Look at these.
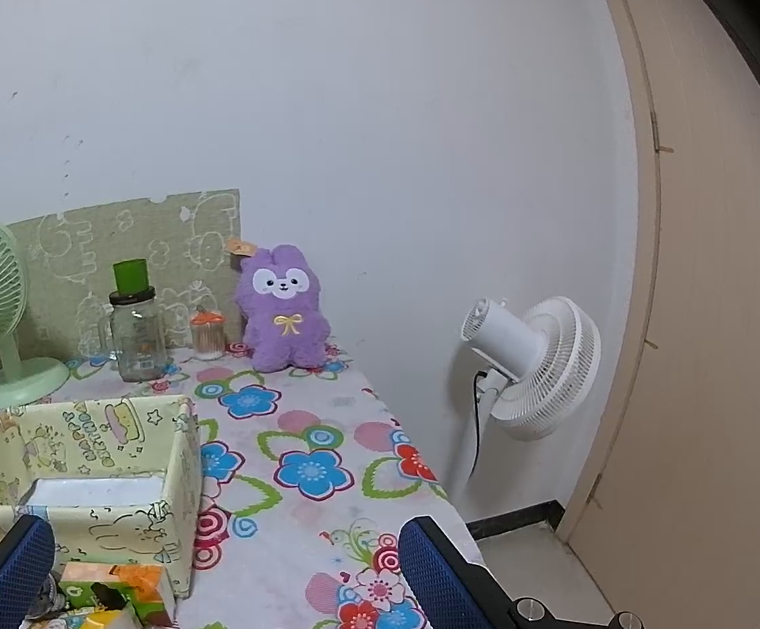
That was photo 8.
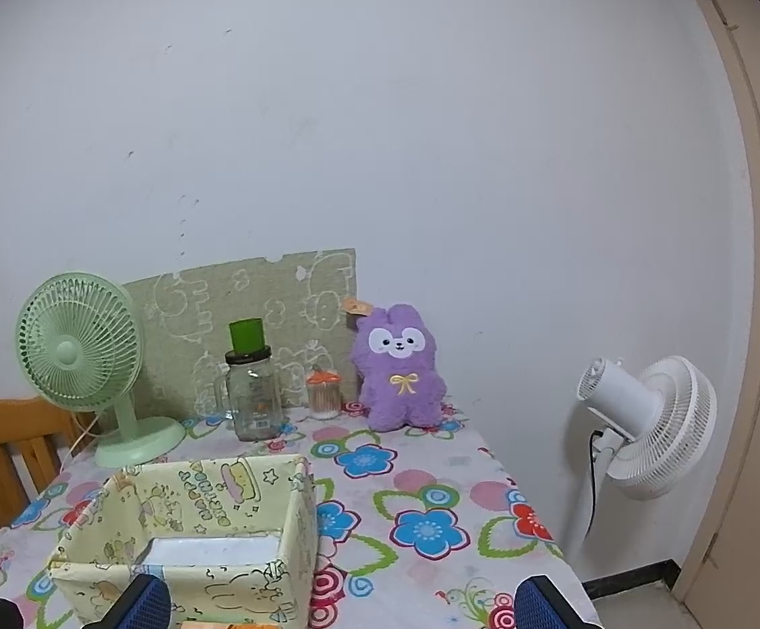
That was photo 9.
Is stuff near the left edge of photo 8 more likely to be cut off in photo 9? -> no
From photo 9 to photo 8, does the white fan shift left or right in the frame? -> left
